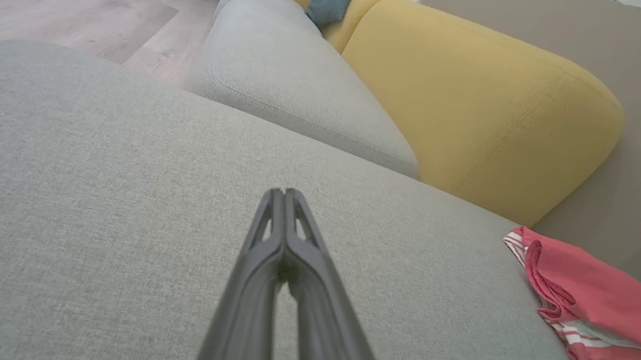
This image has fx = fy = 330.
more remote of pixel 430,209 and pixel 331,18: Pixel 331,18
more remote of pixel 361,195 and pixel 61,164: Pixel 361,195
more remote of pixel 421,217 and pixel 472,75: Pixel 472,75
